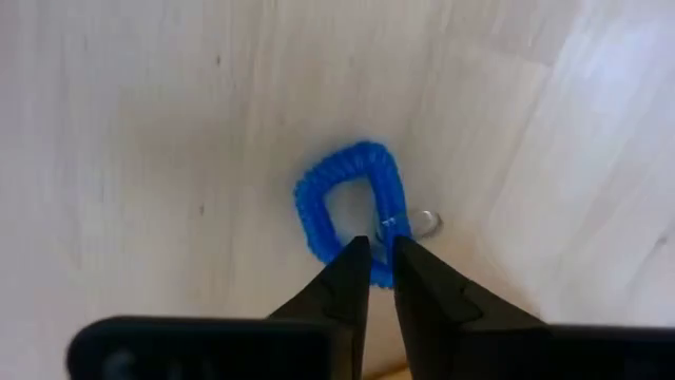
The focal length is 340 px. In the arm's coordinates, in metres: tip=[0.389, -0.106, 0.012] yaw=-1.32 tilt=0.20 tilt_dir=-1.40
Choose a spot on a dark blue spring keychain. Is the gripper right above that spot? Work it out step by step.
Dark blue spring keychain: at (364, 159)
Going straight down, the gripper lands at: (359, 230)
Error right in the picture ~ 0.000 m
Error up in the picture ~ 0.028 m
Picture right, in the arm's axes = (cos(yaw), sin(yaw)) = (cos(-1.32), sin(-1.32)) = (0.248, -0.969)
Picture up, in the arm's axes = (-sin(yaw), cos(yaw)) = (0.969, 0.248)
Move = error right * picture right + error up * picture up = 0.000 * (0.248, -0.969) + 0.028 * (0.969, 0.248) = (0.027, 0.007) m
New position = tip + move = (0.389, -0.106) + (0.027, 0.007) = (0.416, -0.099) m
Distance to move = sqrt(0.027**2 + 0.007**2) = 0.028 m
Lined up (within 0.02 m)? 0.028 >= 0.02, so no
